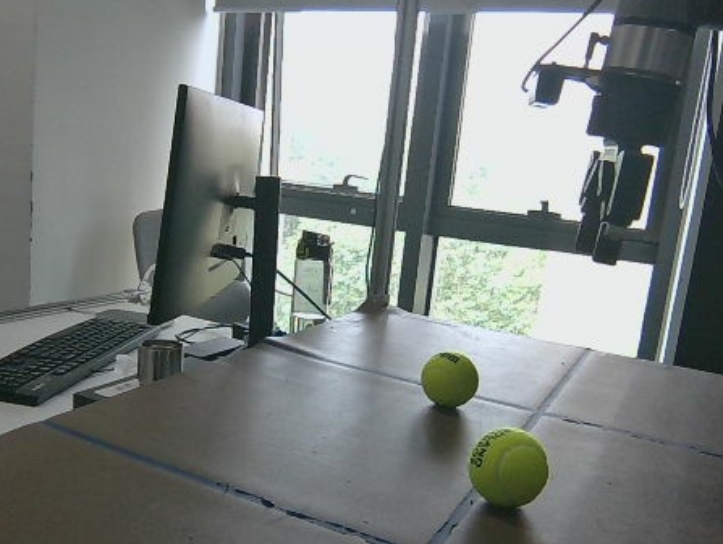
Of the two, the spot at pixel (524, 512) and the spot at pixel (384, 261), which is closest to the camera? Reply in plain English. Between the spot at pixel (524, 512) and the spot at pixel (384, 261), the lens is nearest to the spot at pixel (524, 512).
Of the two, the spot at pixel (319, 439) and the spot at pixel (67, 316), which is closest to the camera? Reply in plain English. Between the spot at pixel (319, 439) and the spot at pixel (67, 316), the lens is nearest to the spot at pixel (319, 439).
Of the two, the spot at pixel (162, 371) and the spot at pixel (86, 316), which is closest to the camera? Reply in plain English. Between the spot at pixel (162, 371) and the spot at pixel (86, 316), the lens is nearest to the spot at pixel (162, 371).
What is the distance between the spot at pixel (86, 316) and the spot at pixel (319, 439), measured point to point? Round it. Reply in plain English. The distance of the spot at pixel (86, 316) from the spot at pixel (319, 439) is about 95 cm.
Would you say the spot at pixel (130, 470) lies more than 30 cm from where the camera is? yes
What's the as-the-crow-flies distance from the spot at pixel (384, 261) to the spot at pixel (524, 512)? Round it. Reply in plain English. Going straight from the spot at pixel (384, 261) to the spot at pixel (524, 512) covers 77 cm.
